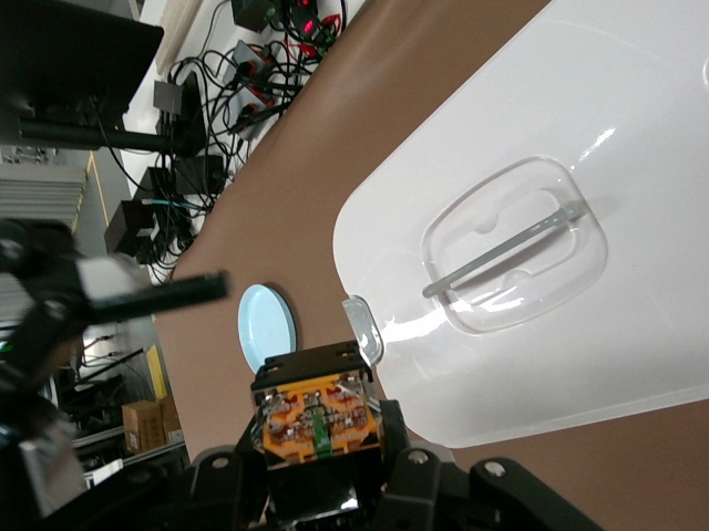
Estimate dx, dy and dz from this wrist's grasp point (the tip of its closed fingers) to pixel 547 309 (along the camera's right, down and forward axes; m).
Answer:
(0.133, -0.033, 0.110)

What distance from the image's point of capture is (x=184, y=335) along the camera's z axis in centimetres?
113.8

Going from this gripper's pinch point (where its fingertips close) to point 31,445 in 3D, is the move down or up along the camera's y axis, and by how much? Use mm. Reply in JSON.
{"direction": "down", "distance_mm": 37}

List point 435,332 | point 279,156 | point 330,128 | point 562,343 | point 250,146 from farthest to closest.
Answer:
point 250,146 → point 279,156 → point 330,128 → point 435,332 → point 562,343

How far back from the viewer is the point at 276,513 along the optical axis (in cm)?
11.9

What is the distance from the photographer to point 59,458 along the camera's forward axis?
0.777 ft

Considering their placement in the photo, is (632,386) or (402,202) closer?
(632,386)

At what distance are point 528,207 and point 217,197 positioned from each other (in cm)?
77.9

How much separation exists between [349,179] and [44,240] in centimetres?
41.1

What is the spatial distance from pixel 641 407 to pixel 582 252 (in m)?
0.094

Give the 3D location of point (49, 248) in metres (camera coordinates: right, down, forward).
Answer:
(-0.190, -0.012, 0.263)

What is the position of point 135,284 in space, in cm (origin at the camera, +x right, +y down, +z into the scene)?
(-14.1, 1.1, 27.2)

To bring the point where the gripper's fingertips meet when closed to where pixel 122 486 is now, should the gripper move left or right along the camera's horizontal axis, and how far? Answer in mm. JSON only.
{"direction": "left", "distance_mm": 46}

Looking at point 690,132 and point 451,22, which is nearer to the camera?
point 690,132

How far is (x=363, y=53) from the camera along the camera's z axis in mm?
569

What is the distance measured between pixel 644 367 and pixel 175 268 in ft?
3.615

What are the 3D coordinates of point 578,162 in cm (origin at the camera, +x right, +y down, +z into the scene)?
(13.1, -6.2, 25.2)

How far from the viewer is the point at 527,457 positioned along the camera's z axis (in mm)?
451

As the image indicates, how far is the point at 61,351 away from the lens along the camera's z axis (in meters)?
0.254

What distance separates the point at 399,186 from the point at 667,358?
21.7 centimetres

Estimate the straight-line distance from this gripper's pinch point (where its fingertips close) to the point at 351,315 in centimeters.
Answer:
23.6

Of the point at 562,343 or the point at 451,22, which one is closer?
the point at 562,343

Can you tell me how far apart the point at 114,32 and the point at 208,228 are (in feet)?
1.319

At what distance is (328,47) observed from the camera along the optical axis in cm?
62.4

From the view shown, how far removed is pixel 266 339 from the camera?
80.9 centimetres

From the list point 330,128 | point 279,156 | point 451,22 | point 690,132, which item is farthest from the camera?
point 279,156

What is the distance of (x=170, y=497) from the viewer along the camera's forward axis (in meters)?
0.108
